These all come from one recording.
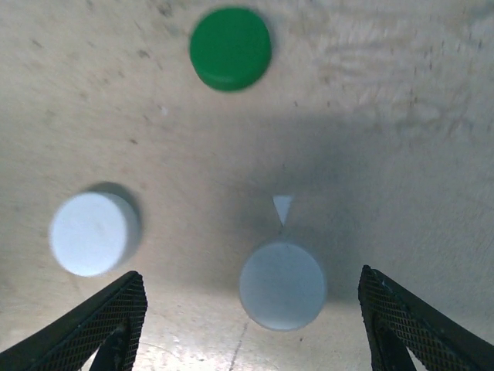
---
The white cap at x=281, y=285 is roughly 4cm across.
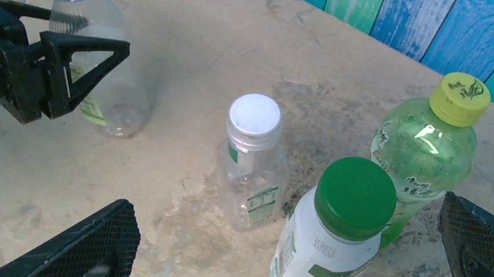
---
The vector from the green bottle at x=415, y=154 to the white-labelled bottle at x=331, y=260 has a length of 9cm.
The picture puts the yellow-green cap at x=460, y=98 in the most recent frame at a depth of 20cm.
